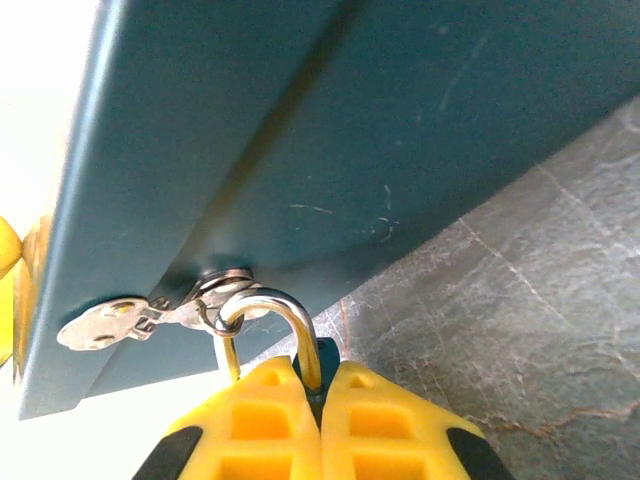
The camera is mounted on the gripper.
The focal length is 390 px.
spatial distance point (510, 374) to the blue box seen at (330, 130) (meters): 0.061
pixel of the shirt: Not in this picture.
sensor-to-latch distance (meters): 0.080
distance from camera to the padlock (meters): 0.080
